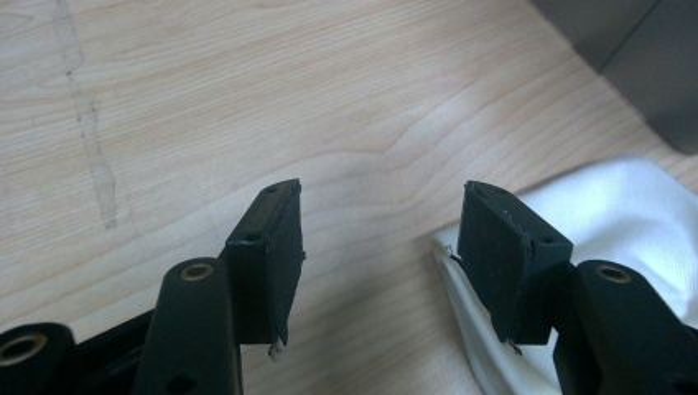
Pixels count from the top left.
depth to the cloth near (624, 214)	140 millimetres
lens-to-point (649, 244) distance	134 millimetres
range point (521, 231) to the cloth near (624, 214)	98 millimetres
